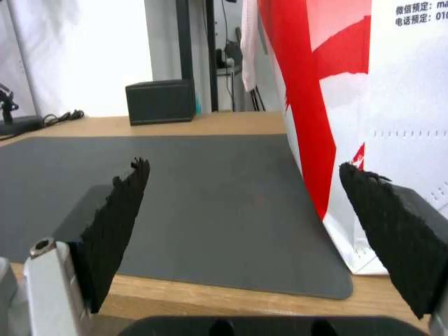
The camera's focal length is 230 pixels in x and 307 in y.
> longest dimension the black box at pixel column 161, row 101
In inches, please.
About 8.4 in.
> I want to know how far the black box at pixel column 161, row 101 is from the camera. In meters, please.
About 0.721 m.
